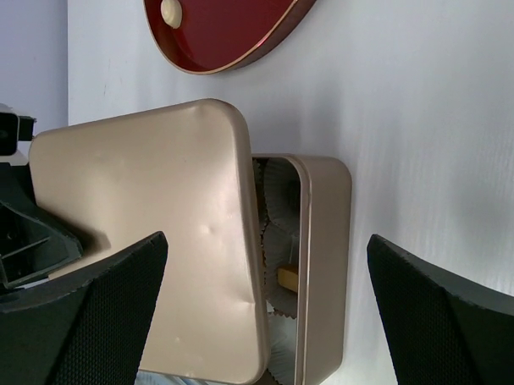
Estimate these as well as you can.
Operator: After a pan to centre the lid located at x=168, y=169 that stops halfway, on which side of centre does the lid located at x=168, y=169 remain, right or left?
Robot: left
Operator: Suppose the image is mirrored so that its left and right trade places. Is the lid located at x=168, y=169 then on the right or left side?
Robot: right
